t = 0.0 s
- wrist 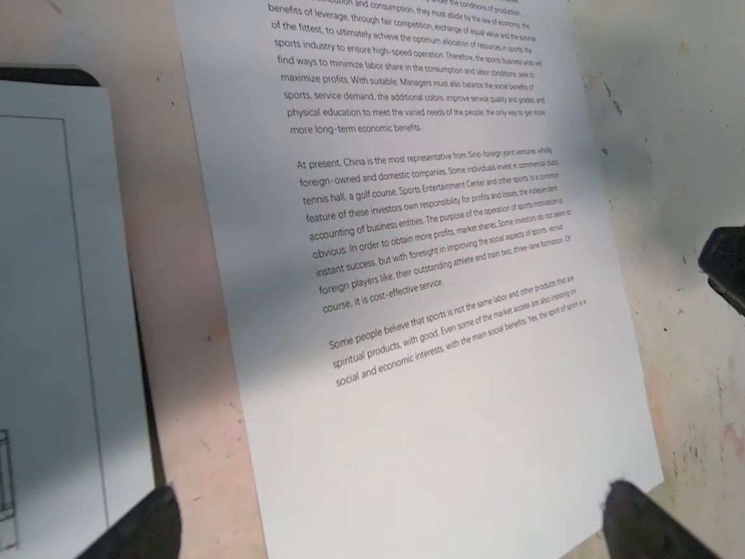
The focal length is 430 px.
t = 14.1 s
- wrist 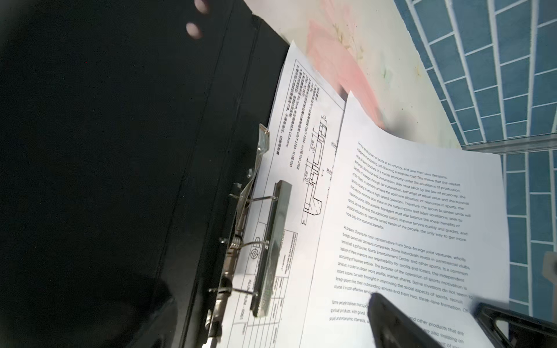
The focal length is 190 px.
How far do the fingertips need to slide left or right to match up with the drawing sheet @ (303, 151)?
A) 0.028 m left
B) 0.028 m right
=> B
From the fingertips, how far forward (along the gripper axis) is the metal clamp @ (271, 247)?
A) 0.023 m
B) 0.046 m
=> A
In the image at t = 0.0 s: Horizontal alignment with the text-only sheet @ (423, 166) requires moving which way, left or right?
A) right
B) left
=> A
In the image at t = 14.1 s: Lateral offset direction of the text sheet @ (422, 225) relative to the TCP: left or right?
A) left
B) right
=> B
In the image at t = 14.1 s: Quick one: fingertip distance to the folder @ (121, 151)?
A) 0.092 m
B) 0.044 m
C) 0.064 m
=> A
